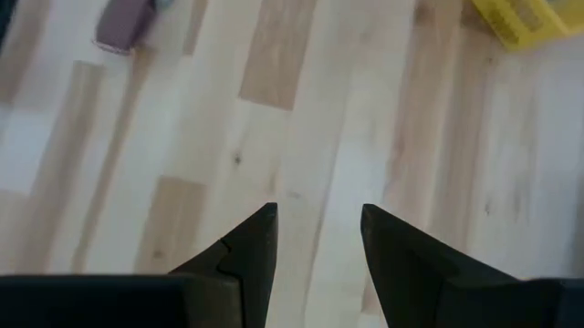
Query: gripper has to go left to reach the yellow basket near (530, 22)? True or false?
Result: false
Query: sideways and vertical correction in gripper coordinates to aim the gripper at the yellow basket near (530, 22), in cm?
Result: 18 to the right; 8 up
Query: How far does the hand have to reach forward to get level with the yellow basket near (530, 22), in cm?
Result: 16
